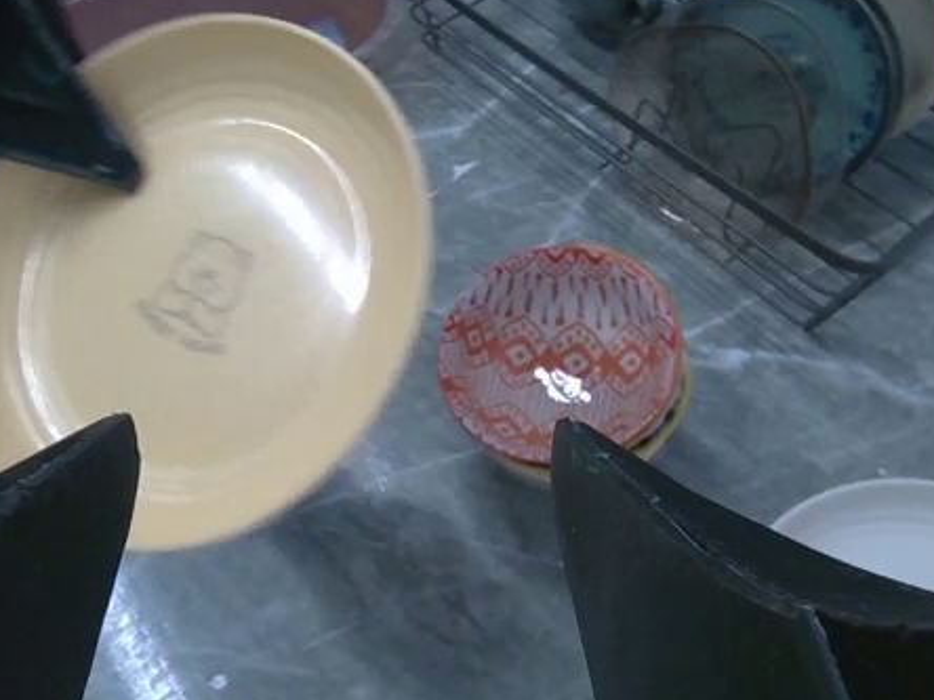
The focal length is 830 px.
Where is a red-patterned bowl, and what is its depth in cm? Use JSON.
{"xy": [566, 331], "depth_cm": 45.3}
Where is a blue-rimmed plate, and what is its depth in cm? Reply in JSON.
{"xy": [855, 40], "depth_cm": 46.7}
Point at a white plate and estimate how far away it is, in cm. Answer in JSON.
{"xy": [930, 534], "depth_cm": 41.8}
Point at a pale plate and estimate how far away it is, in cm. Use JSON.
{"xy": [234, 303], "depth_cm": 30.8}
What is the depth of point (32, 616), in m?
0.106
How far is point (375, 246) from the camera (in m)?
0.293
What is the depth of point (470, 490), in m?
0.494
